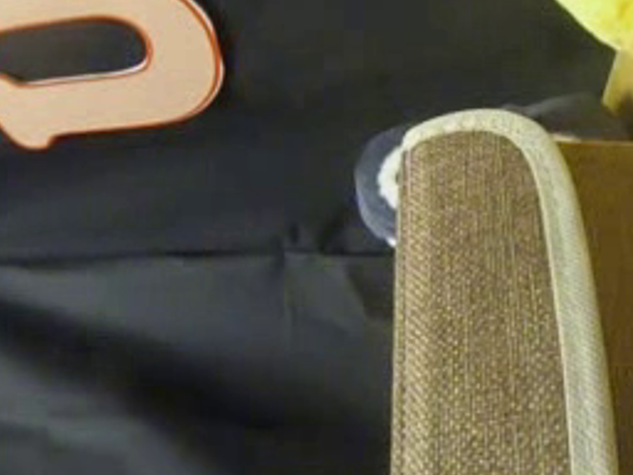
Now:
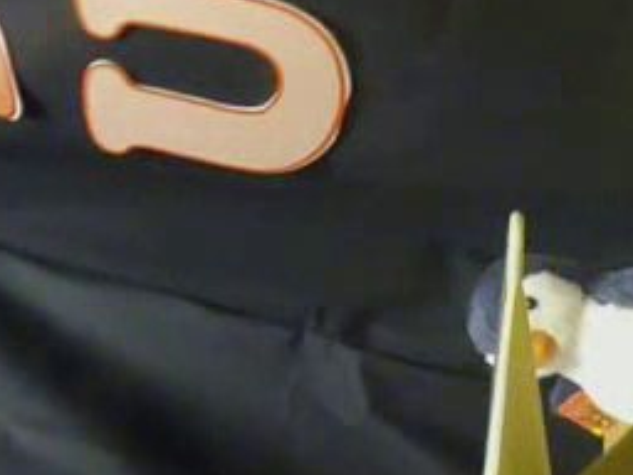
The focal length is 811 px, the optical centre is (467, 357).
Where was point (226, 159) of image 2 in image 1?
[138, 120]
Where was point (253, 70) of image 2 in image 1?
[116, 35]
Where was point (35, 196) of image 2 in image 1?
[0, 207]
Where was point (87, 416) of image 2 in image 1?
[111, 392]
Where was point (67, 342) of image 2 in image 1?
[75, 329]
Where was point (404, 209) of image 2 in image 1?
[331, 109]
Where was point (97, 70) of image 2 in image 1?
out of view
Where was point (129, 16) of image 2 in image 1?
out of view
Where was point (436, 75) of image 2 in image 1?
out of view
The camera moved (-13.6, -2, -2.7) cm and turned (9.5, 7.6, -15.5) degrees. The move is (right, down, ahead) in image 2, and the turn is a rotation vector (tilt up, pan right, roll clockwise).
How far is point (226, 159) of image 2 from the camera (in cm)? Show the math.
In image 1: (138, 120)
Lens distortion: too large to triangulate
Depth by eye: about 85.0 cm
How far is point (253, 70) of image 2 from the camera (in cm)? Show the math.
In image 1: (116, 35)
Lens distortion: too large to triangulate
Depth by eye: about 72.9 cm
